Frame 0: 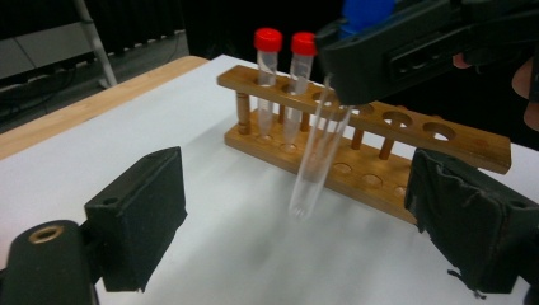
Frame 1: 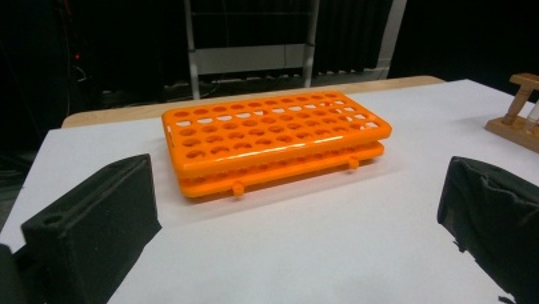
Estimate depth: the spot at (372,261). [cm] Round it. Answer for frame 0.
22 centimeters
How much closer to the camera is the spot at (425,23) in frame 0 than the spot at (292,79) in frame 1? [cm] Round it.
231 centimeters
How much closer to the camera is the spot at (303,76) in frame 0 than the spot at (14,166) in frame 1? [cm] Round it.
91 centimeters
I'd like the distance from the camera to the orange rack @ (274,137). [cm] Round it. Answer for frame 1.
30 centimeters
